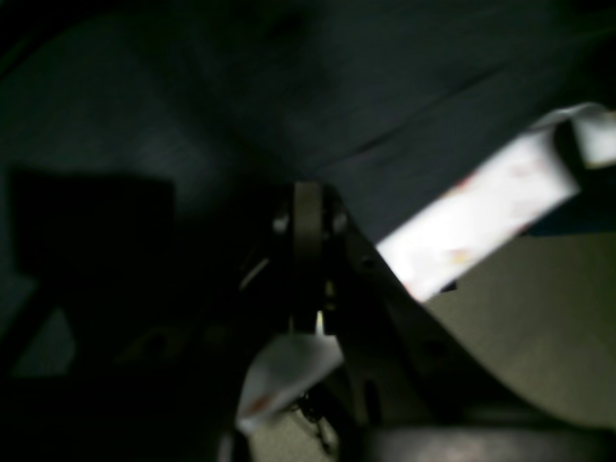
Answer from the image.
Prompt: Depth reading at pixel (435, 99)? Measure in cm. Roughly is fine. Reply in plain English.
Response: Close to 16 cm.

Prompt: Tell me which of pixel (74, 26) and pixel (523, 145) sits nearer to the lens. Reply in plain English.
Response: Pixel (74, 26) is closer to the camera.

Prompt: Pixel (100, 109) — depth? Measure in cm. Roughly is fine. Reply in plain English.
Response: Close to 12 cm.

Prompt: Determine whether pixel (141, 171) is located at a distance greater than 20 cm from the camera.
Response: No

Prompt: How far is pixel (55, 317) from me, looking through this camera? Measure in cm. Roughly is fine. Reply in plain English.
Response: The camera is 11 cm from pixel (55, 317).

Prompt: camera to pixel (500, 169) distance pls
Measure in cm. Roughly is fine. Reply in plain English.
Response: The camera is 17 cm from pixel (500, 169).

